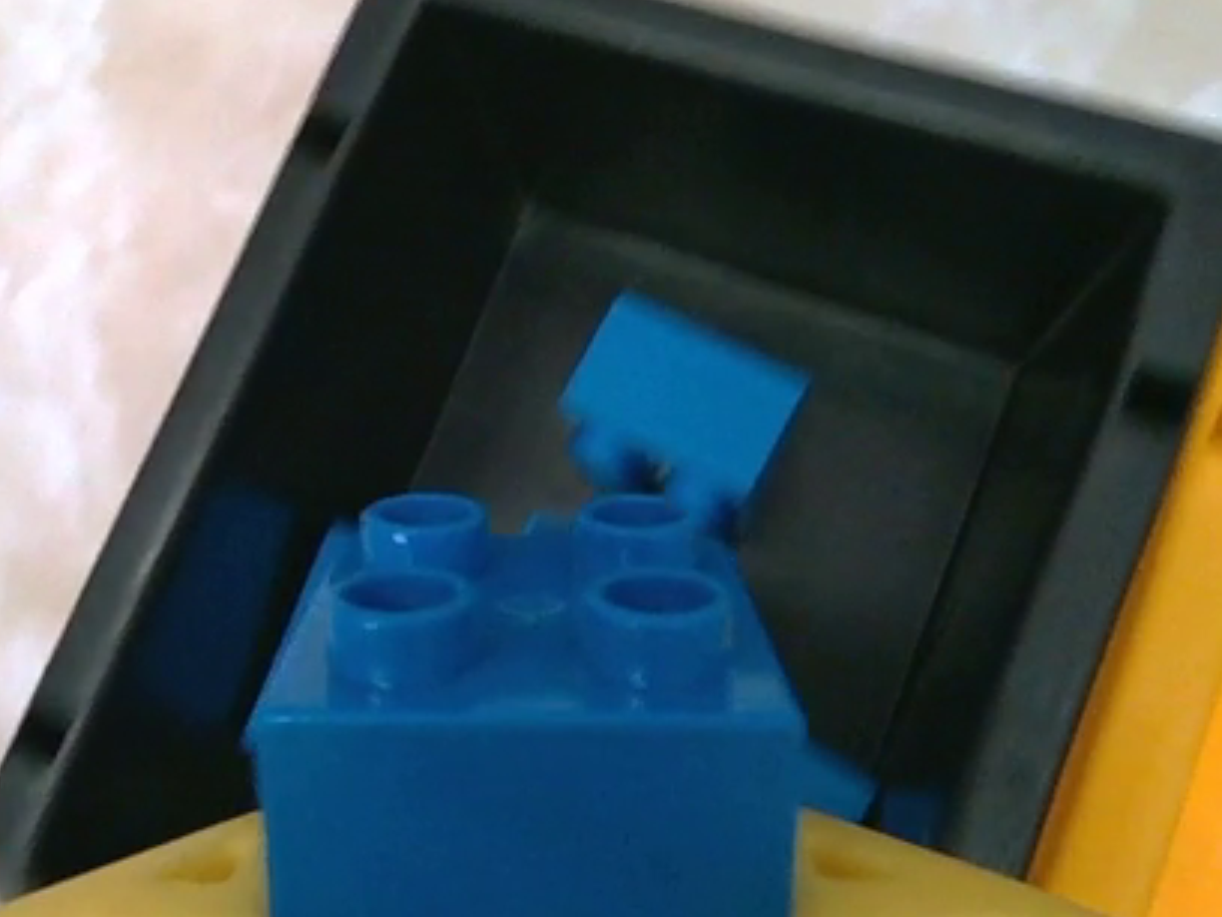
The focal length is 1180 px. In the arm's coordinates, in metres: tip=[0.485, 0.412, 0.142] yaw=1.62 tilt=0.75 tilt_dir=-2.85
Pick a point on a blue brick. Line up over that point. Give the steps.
Blue brick: pixel (528, 834)
Spot straight below the gripper: (506, 872)
Gap right in the image ~ 0.007 m
Gap up in the image ~ 0.005 m
Image right, in the arm's axes = (cos(yaw), sin(yaw)) = (cos(1.62), sin(1.62)) = (-0.049, 0.999)
Image up, in the arm's axes = (-sin(yaw), cos(yaw)) = (-0.999, -0.049)
Move = gap right * image right + gap up * image up = 0.007 * (-0.049, 0.999) + 0.005 * (-0.999, -0.049) = (-0.005, 0.007) m
Goal = tip + move = (0.485, 0.412) + (-0.005, 0.007) = (0.480, 0.419) m
Length of the move = sqrt((-0.005)**2 + 0.007**2) = 0.009 m
Lined up already (within 0.02 m)? 0.009 < 0.02, so yes
